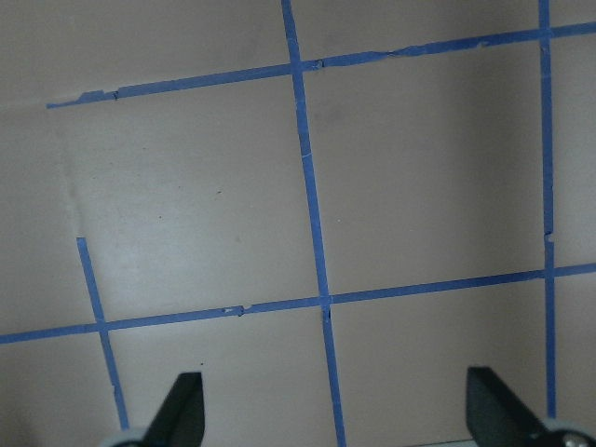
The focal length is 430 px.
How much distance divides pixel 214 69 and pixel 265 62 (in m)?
0.05

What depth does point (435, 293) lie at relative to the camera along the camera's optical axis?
0.47m

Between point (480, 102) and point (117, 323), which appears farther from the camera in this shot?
point (117, 323)

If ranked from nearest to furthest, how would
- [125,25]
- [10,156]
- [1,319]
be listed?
[125,25]
[10,156]
[1,319]

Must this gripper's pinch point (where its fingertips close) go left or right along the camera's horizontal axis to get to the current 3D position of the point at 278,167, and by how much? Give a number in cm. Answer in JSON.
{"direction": "left", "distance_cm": 3.3}

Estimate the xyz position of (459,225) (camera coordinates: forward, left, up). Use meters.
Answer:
(0.450, -0.167, -0.001)

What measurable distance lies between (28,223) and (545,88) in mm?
541

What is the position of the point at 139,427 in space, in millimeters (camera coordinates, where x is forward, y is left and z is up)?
(502, 186, -236)

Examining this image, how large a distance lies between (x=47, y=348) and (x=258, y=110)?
1.155 feet

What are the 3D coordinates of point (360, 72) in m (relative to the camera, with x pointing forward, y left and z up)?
(0.418, -0.060, 0.148)

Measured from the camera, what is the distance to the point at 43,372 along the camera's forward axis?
0.49 m

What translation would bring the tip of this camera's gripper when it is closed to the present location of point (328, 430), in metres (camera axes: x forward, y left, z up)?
(0.343, -0.022, -0.182)

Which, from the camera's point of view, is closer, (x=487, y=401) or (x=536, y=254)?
(x=487, y=401)

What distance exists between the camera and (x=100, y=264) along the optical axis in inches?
18.14

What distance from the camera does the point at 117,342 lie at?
47.9 cm

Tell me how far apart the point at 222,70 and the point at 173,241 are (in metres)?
0.18

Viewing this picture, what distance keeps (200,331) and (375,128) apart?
0.29 m

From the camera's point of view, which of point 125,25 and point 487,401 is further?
point 125,25

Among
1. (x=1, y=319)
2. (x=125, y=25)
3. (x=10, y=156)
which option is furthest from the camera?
(x=1, y=319)

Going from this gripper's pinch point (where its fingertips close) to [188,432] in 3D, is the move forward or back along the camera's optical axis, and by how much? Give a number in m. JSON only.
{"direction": "back", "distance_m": 0.033}

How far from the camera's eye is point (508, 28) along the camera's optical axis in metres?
0.41

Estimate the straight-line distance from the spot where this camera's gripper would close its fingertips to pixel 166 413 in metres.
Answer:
0.06

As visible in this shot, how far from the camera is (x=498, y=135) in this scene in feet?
1.41

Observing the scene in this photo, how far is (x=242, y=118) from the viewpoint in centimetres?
42.8

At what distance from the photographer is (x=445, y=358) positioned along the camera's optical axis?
0.48 metres

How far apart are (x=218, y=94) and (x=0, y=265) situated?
11.76 inches

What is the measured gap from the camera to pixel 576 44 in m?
0.41
